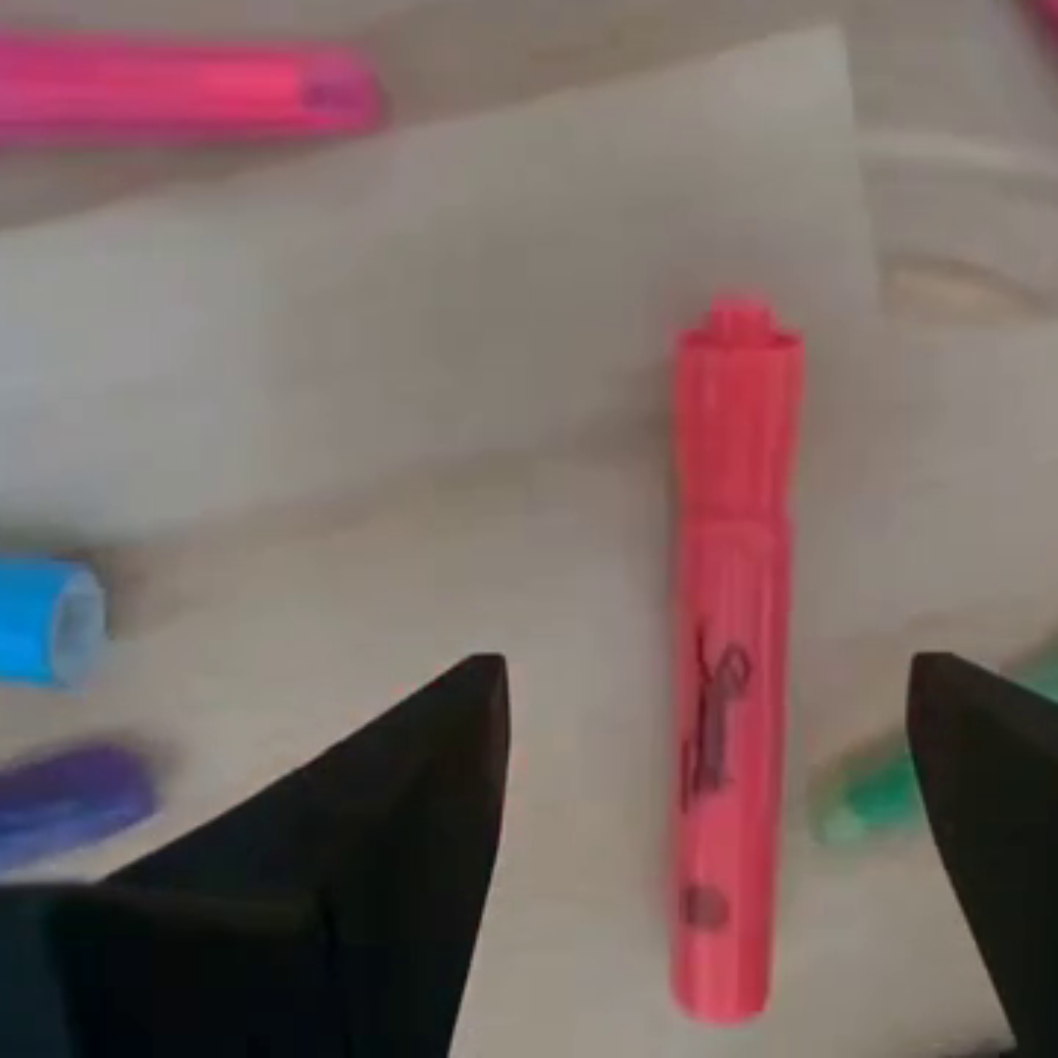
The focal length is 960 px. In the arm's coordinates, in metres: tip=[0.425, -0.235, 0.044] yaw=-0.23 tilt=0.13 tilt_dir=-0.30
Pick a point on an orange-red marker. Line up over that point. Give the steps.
Orange-red marker: pixel (730, 662)
Going straight down, the gripper lands at: (668, 581)
Error right in the picture: about 0.008 m
Error up in the picture: about -0.012 m
Picture right, in the arm's axes = (cos(yaw), sin(yaw)) = (cos(-0.23), sin(-0.23)) = (0.974, -0.228)
Picture up, in the arm's axes = (-sin(yaw), cos(yaw)) = (0.228, 0.974)
Move = error right * picture right + error up * picture up = 0.008 * (0.974, -0.228) + (-0.012) * (0.228, 0.974) = (0.005, -0.014) m
New position = tip + move = (0.425, -0.235) + (0.005, -0.014) = (0.430, -0.249) m
Distance to move = sqrt(0.005^2 + (-0.014)^2) = 0.015 m
Lined up before moving (within 0.02 m)? 0.015 < 0.02, so yes
